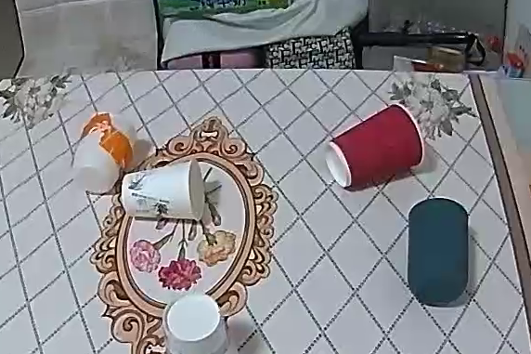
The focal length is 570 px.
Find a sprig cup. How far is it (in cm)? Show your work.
Pixel: (162, 191)
Opposite edges: (121, 190), (205, 190)
Apparent size = 205 - 121 = 84 px
Physical size ≈ 10.1 cm
Depth = focal length · physical size / apparent size = 570 · 10.1 / 84 = 68.5 cm
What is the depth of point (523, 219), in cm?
67.1
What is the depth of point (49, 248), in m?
0.674
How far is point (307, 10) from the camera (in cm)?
138.2
